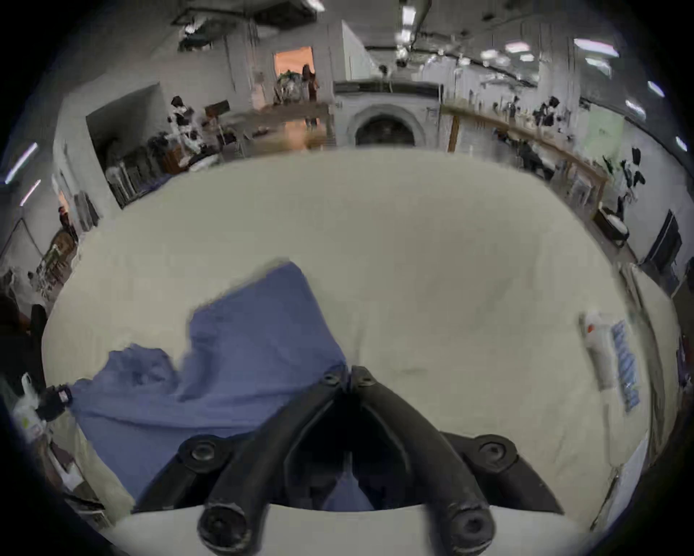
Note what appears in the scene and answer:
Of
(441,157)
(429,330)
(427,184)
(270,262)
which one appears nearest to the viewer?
(429,330)

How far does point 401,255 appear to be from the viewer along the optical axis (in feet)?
0.932

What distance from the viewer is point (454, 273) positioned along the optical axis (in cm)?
25.5

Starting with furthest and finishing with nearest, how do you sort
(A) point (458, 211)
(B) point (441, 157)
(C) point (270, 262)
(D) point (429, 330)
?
(B) point (441, 157) → (A) point (458, 211) → (C) point (270, 262) → (D) point (429, 330)

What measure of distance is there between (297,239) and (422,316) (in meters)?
0.222

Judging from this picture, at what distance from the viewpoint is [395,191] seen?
40.9 centimetres

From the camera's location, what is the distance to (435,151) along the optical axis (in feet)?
2.038

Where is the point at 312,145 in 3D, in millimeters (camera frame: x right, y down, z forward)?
(-247, -948, 1266)

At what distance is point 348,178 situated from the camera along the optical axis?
0.465 m

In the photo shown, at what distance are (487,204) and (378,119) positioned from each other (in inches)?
36.95

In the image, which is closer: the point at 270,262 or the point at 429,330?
the point at 429,330

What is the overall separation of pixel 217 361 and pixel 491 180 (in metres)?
0.750

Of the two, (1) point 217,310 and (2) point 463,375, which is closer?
(2) point 463,375

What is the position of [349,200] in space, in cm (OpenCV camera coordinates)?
(0.6, -15.5, 39.2)

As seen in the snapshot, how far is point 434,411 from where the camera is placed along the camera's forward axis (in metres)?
0.155

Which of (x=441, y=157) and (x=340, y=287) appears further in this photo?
(x=441, y=157)

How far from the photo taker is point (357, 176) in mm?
471

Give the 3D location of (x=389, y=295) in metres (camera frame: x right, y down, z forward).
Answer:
(0.051, 0.021, 0.242)

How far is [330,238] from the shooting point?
318 millimetres

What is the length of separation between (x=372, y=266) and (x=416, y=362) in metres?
0.136

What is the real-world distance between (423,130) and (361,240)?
3.504 feet

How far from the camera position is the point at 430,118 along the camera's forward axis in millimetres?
849

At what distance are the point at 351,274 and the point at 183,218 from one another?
1.696 feet
